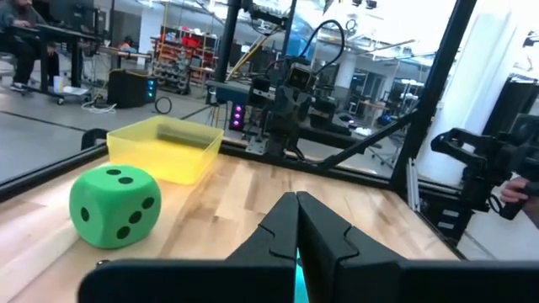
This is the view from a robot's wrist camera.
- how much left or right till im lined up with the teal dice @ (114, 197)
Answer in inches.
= 7.4 left
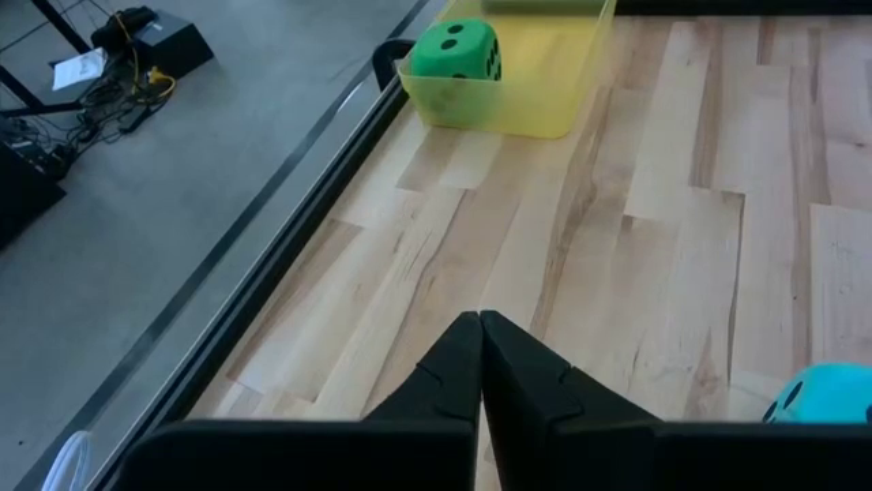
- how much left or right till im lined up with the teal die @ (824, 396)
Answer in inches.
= 6.4 right
